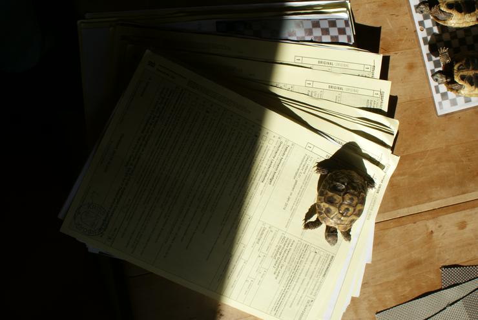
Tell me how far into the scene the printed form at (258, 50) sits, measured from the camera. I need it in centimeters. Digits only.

49.0

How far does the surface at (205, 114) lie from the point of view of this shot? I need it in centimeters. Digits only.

47.6

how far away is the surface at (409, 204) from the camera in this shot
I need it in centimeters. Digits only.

53.3

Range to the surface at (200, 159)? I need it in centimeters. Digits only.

47.8

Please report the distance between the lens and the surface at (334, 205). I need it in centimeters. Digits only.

47.7

